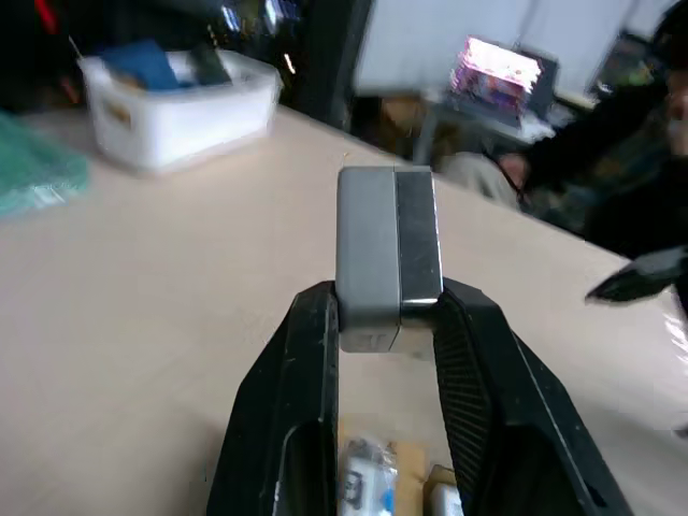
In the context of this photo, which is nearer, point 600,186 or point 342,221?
point 342,221

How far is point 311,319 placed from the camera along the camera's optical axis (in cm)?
7.8

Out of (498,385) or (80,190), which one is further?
(80,190)

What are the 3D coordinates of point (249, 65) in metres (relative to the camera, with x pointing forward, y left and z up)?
(0.645, 0.143, 0.299)

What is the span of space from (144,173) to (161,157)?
26mm

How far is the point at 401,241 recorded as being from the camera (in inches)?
3.85

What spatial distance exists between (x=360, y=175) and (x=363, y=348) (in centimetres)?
4.3

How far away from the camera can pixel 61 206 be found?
0.394m

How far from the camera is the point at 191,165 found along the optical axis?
522 mm

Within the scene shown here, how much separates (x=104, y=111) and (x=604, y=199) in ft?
3.022

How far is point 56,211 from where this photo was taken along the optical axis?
1.266ft

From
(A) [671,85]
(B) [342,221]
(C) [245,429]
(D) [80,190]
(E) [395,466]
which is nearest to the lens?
(C) [245,429]

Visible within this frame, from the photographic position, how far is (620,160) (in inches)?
35.57

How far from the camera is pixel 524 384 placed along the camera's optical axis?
64 mm

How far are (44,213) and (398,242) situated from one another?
40.0 cm

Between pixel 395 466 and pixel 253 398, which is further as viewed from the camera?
pixel 395 466

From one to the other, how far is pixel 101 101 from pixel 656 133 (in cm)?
101.8

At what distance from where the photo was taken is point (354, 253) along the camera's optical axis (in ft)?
0.317

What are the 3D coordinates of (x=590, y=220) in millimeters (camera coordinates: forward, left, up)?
(894, -522, 85)

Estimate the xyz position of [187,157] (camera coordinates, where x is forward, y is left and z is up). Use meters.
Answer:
(0.512, 0.188, 0.125)

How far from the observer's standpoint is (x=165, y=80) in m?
0.484

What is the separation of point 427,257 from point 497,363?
0.034 meters

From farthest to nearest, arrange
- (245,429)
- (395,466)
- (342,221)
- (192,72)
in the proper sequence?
(192,72)
(395,466)
(342,221)
(245,429)
